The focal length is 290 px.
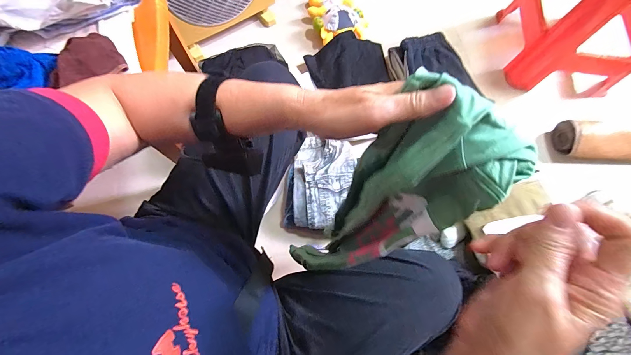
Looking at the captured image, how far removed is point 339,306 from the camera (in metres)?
0.43

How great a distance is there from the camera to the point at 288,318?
43.8 centimetres

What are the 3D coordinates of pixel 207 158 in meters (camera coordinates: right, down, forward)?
(-0.126, -0.023, 0.334)

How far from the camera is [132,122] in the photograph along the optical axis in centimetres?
30.0

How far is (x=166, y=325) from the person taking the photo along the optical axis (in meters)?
0.24

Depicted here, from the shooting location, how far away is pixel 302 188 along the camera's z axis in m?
0.77

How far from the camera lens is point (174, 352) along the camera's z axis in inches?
9.54

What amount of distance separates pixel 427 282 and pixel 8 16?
718 mm

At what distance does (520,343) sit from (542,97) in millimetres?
1054

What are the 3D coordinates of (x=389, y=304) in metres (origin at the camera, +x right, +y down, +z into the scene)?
(0.110, 0.187, 0.419)

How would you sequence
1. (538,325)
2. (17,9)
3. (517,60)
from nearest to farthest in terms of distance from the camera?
(538,325)
(17,9)
(517,60)

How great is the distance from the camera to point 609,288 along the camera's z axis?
0.17 meters

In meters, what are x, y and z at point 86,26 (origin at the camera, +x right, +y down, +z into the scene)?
(-0.370, -0.245, 0.462)

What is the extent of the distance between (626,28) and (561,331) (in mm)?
1015

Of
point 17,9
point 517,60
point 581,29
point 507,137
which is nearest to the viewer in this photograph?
point 507,137

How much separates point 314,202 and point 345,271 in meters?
0.29

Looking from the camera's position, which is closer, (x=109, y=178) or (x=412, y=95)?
(x=412, y=95)

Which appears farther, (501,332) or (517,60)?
(517,60)

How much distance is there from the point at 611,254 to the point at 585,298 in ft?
0.10

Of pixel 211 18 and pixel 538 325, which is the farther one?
pixel 211 18

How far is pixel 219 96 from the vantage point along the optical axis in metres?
0.28

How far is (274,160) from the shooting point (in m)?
0.49

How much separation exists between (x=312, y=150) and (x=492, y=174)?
63.6 centimetres
